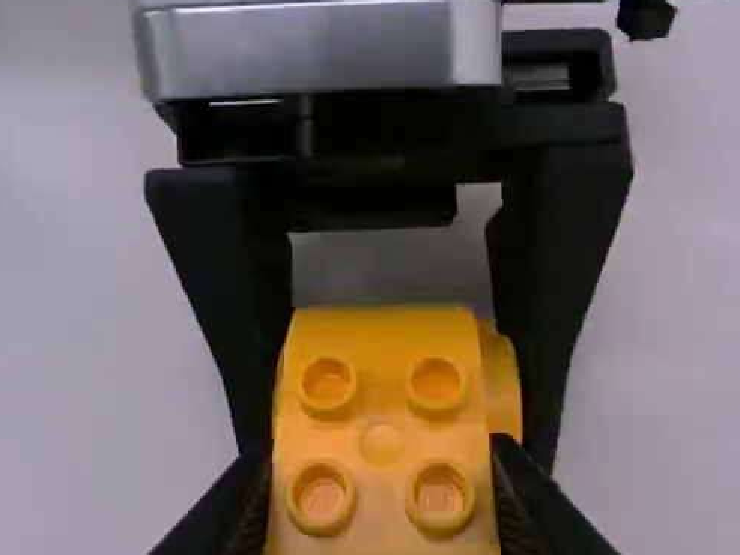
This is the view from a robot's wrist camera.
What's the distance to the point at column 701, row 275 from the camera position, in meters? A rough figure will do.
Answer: 0.19 meters
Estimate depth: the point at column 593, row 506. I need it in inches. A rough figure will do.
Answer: 6 inches
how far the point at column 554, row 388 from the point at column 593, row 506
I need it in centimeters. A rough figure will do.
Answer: 4 centimeters
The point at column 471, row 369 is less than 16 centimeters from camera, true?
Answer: yes
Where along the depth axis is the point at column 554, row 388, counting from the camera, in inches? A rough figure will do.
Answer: 5 inches
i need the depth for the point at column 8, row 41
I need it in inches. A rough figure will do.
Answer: 11 inches
